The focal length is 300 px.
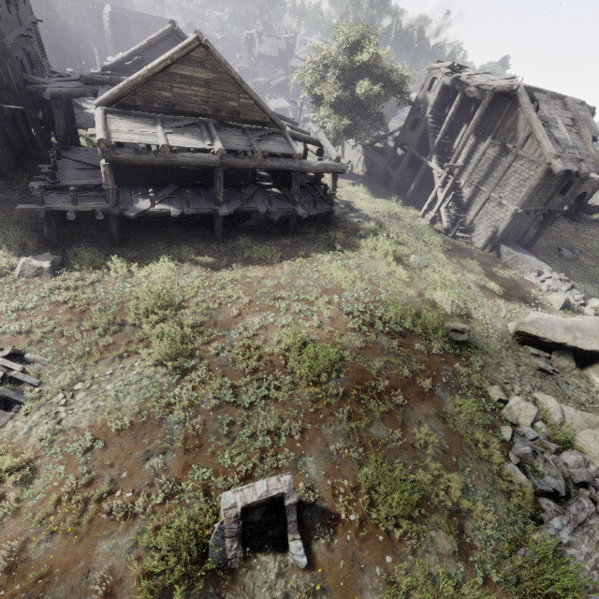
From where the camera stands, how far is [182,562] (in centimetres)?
503

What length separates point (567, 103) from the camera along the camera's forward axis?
21.0 m

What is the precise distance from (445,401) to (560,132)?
2152 cm

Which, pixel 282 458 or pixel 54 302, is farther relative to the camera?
pixel 54 302

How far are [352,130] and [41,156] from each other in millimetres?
22014

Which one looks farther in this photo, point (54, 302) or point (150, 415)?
point (54, 302)

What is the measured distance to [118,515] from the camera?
229 inches

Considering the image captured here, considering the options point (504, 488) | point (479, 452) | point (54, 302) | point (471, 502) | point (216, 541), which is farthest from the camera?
point (54, 302)

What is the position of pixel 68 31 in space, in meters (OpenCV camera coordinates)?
(-28.55, -33.18, 37.06)

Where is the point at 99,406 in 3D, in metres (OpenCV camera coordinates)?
(-5.15, 2.76, 7.72)

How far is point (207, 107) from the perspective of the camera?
1427 cm

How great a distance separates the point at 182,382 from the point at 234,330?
260cm

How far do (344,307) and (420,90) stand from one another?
23.1 meters

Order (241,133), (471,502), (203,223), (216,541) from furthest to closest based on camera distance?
(203,223), (241,133), (471,502), (216,541)

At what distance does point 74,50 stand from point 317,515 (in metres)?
56.6

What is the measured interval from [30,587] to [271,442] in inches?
181

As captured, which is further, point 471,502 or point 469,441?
point 469,441

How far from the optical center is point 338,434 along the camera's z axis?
761cm

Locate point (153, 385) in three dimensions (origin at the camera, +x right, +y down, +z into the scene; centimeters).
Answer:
(-407, 238, 832)

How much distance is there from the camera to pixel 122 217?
15.2m

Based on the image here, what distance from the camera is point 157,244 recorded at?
14.8 metres

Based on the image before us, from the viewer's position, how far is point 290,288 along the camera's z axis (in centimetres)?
1296

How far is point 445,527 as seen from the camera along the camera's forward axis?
249 inches
